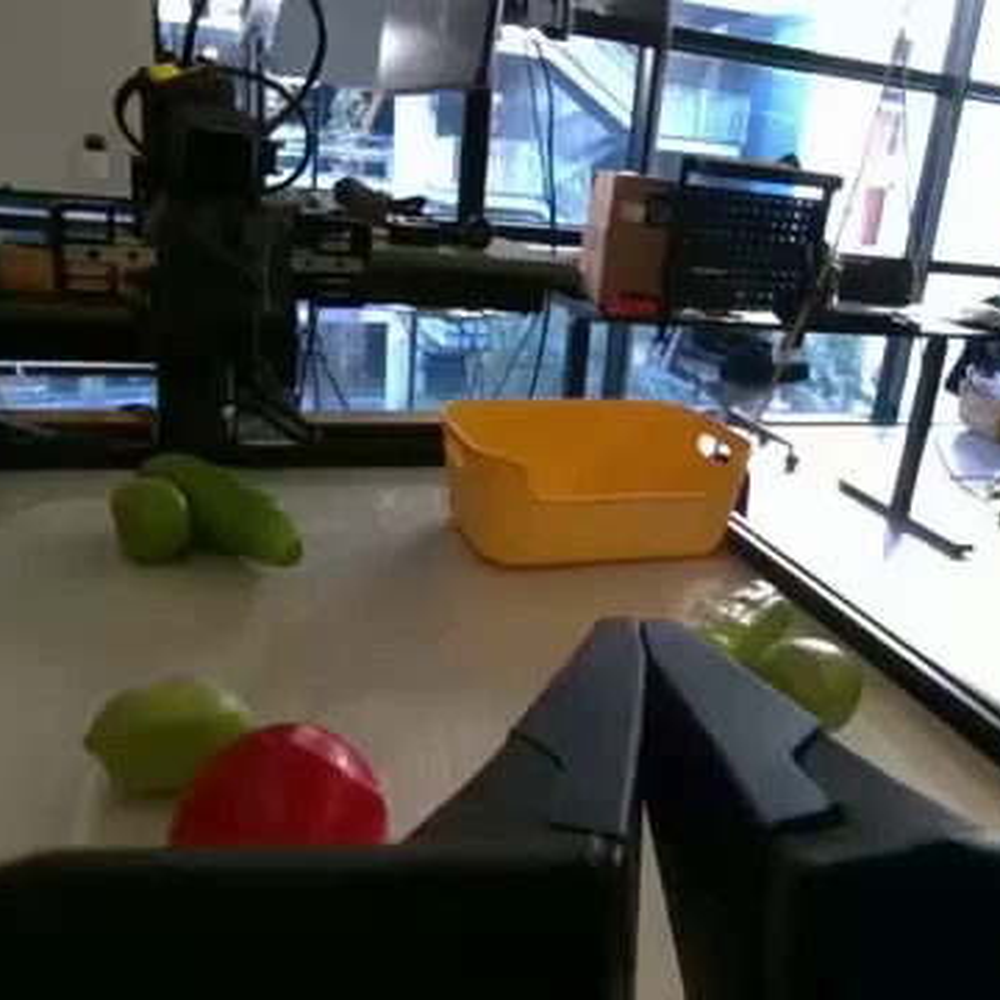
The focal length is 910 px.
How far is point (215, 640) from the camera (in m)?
0.46
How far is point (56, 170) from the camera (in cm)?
304.0
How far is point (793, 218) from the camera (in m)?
2.46
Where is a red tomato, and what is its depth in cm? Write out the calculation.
Pixel: (281, 790)
Opposite edges: (189, 787), (375, 783)
Apparent size = sqrt((375 - 189)^2 + (787 - 783)^2) = 186 px
Actual size ≈ 5.9 cm
Distance from the camera = focal length * actual size / apparent size = 910 * 5.9 / 186 = 28.9 cm
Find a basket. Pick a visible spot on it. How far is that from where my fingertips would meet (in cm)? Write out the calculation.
Where the fingertips would meet: pixel (652, 656), depth ≈ 10.9 cm
Basket: pixel (570, 501), depth ≈ 56.8 cm
Forward = object depth - fingertip depth = 56.8 - 10.9 = 45.9 cm
Right of the fingertips ≈ -0.7 cm
Down from the fingertips ≈ -1.9 cm
Distance = sqrt(forward^2 + right^2 + down^2) = sqrt(45.9^2 + (-0.7)^2 + (-1.9)^2) = 45.9 cm
